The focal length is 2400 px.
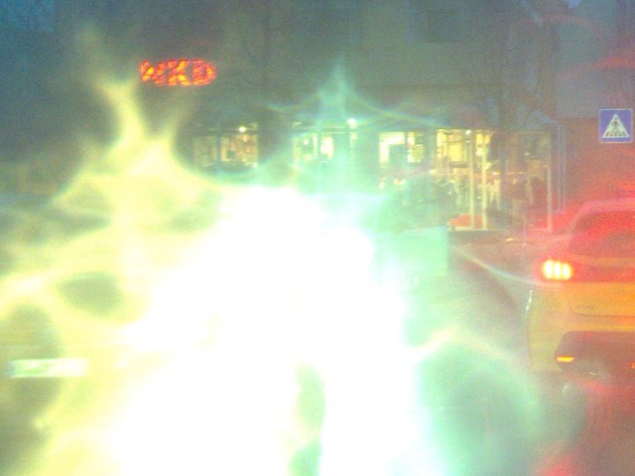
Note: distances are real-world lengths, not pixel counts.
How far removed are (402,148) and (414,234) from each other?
88.1ft

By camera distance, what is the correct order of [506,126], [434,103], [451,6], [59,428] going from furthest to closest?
1. [451,6]
2. [434,103]
3. [506,126]
4. [59,428]

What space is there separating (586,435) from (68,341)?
3.43 m

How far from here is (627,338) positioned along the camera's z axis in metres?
15.6

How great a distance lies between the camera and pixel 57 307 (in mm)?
15252

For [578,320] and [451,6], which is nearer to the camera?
[578,320]

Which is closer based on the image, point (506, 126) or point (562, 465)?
point (562, 465)

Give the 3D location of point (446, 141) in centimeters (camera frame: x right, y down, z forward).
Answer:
(319, -236, 5932)

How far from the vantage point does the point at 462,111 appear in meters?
60.1

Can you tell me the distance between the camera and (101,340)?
15241 millimetres

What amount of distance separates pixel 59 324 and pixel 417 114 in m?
45.4

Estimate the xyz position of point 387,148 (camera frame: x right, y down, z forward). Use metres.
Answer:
(1.76, -2.24, 60.48)

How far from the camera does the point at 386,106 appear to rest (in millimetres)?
60442

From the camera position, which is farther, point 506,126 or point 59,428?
point 506,126

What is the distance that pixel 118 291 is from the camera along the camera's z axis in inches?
600

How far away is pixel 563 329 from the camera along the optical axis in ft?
51.8

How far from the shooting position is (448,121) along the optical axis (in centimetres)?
5964

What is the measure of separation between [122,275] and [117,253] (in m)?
2.47

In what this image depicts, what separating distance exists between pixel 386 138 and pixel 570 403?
147ft

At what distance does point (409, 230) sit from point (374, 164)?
27034 mm

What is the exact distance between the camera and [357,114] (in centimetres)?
6025

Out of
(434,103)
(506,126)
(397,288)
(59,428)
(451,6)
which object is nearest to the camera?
(59,428)

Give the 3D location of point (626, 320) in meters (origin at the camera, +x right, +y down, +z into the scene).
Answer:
(2.03, 0.54, 15.69)
